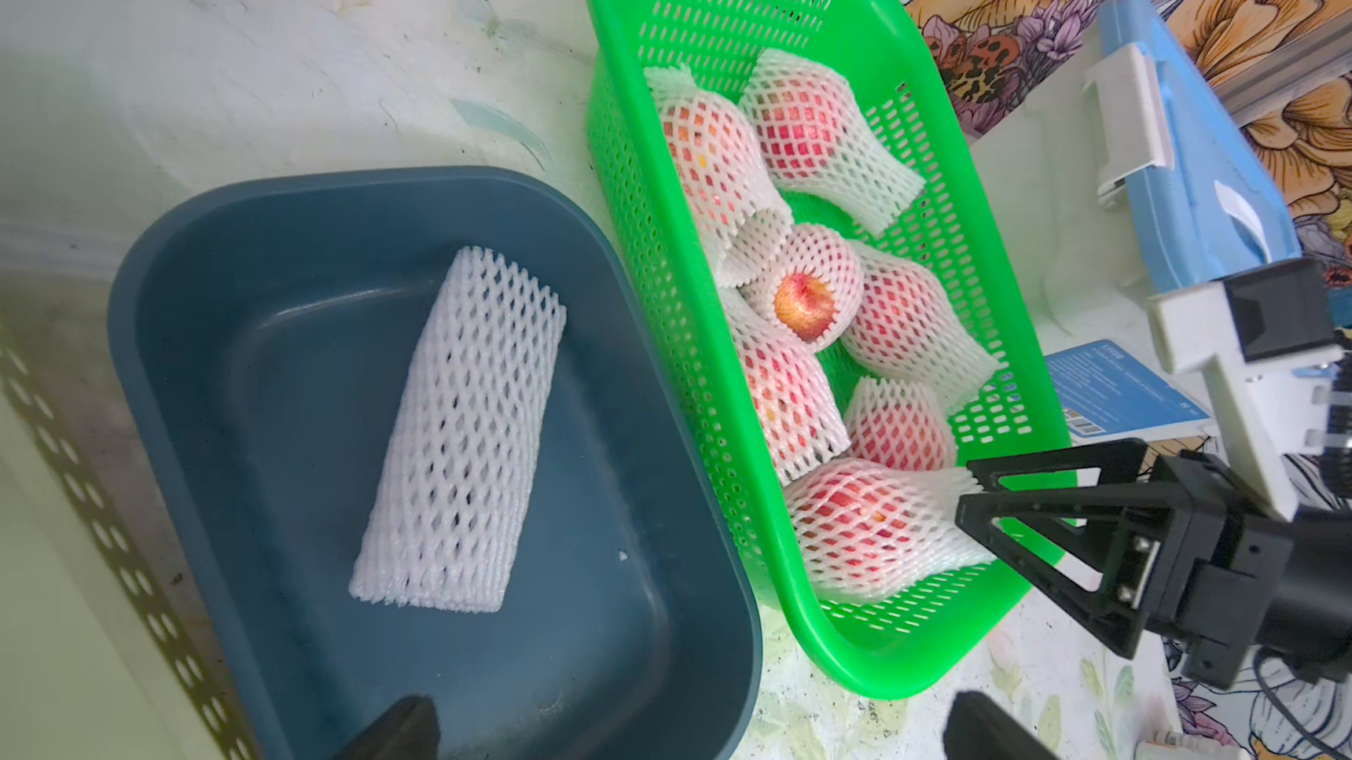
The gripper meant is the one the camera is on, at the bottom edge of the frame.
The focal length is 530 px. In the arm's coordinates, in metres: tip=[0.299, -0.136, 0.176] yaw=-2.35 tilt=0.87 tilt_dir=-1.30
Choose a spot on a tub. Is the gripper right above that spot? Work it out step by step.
Tub: at (205, 240)
Going straight down, the gripper lands at: (504, 637)
Gap right in the picture ≈ -0.112 m
Gap up in the picture ≈ 0.120 m
Picture right, in the arm's axes = (cos(yaw), sin(yaw)) = (cos(-2.35), sin(-2.35)) = (-0.703, -0.711)
Picture up, in the arm's axes = (-sin(yaw), cos(yaw)) = (0.711, -0.703)
Move = gap right × picture right + gap up × picture up = -0.112 × (-0.703, -0.711) + 0.120 × (0.711, -0.703) = (0.164, -0.005) m
Goal = tip + move = (0.299, -0.136) + (0.164, -0.005) = (0.463, -0.141) m
Length of the move = √(0.164² + (-0.005)²) = 0.164 m
Lined up (within 0.02 m)? 0.164 ≥ 0.02, so no
